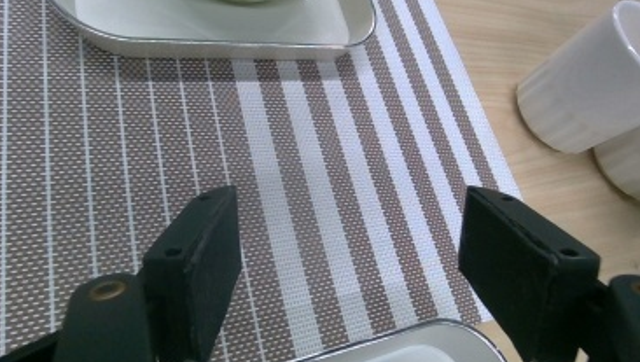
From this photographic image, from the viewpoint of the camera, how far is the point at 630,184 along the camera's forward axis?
24.1 centimetres

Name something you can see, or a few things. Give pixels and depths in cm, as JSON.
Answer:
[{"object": "brown-and-white striped woven placemat", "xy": [205, 154], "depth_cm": 16.0}]

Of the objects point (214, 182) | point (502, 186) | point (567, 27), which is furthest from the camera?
point (567, 27)

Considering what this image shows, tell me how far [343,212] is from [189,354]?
11.1 cm

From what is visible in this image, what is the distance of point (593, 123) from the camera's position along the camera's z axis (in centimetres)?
21.4

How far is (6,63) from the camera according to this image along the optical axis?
14.5cm

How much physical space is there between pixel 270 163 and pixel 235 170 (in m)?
0.016

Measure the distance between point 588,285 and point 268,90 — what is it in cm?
15.1

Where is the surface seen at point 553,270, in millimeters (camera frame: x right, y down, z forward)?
(42, 16, 69)

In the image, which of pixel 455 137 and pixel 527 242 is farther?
pixel 455 137

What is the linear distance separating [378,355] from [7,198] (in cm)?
14.4

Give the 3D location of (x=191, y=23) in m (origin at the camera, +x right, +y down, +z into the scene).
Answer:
(-0.062, -0.075, 0.181)

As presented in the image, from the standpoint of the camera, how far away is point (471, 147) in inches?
8.63

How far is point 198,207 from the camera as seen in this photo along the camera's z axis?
8.7 centimetres

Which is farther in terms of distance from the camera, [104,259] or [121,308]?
[104,259]

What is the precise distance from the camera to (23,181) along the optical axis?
0.131 meters

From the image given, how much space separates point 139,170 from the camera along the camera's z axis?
0.147 meters

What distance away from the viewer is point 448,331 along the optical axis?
139 millimetres
